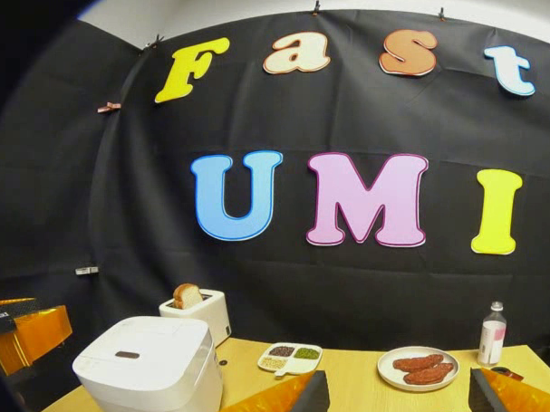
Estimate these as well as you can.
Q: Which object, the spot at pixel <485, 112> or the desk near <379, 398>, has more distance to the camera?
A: the spot at pixel <485, 112>
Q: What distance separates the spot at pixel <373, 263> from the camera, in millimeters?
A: about 802 millimeters
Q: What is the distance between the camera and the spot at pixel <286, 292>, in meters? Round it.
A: about 0.88 meters
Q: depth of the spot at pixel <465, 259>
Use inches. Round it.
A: about 28 inches
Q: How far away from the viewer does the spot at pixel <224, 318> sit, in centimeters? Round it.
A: about 85 centimeters
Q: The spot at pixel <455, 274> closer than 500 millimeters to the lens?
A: no
